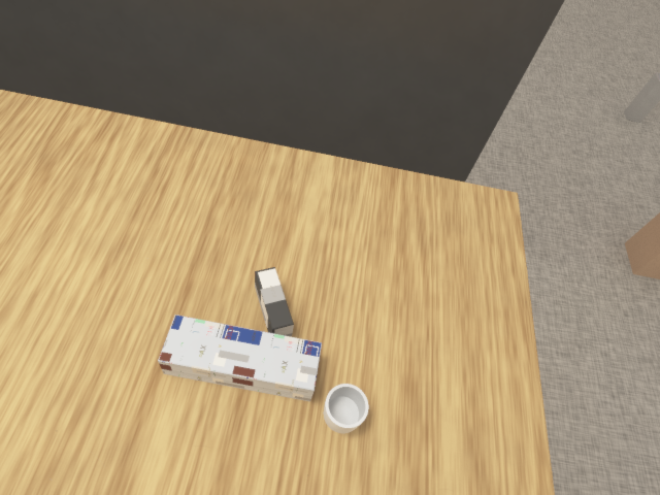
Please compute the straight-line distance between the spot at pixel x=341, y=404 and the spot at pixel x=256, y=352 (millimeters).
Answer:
94
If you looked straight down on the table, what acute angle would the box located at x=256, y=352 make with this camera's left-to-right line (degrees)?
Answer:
8
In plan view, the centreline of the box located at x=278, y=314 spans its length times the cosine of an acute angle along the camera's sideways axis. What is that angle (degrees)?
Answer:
71
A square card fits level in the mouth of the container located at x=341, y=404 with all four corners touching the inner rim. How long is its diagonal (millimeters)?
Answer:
33
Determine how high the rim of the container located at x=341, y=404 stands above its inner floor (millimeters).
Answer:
25
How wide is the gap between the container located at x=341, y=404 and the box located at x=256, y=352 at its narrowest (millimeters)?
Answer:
12
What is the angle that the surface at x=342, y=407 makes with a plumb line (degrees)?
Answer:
90
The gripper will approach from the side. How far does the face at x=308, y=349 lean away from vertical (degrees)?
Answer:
90
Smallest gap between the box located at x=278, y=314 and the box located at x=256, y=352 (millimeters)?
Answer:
4
